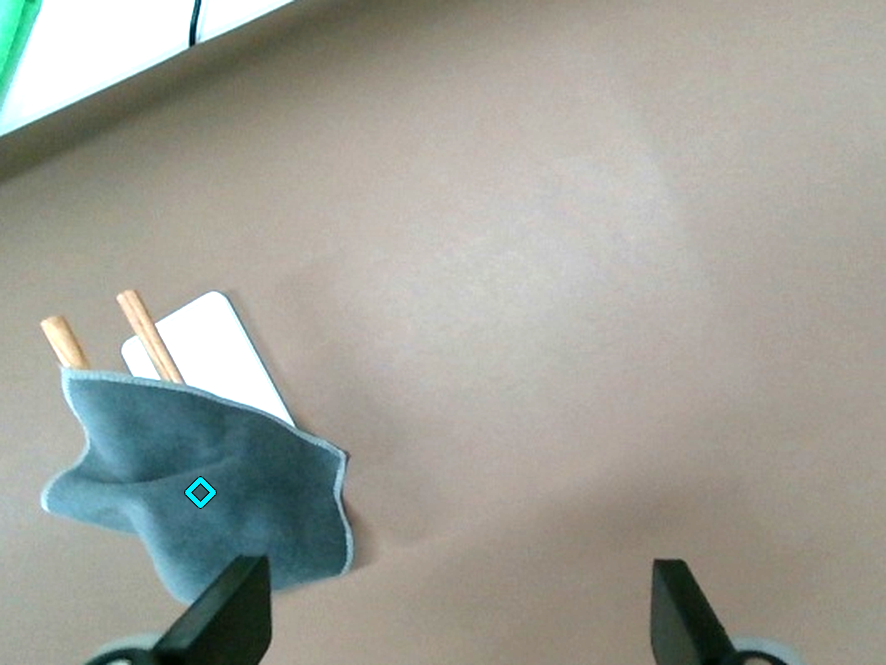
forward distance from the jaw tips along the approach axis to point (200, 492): 26.9 cm
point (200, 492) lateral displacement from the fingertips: left: 19.9 cm
